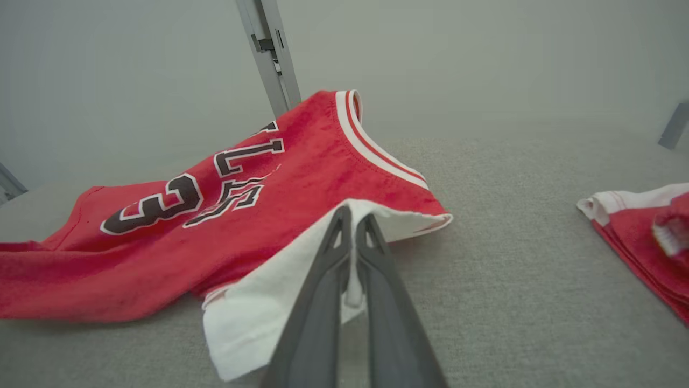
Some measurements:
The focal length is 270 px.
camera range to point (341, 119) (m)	0.243
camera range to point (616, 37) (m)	0.524
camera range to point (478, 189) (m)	0.243
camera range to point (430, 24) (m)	0.537
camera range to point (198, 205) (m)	0.230
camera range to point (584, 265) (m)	0.169
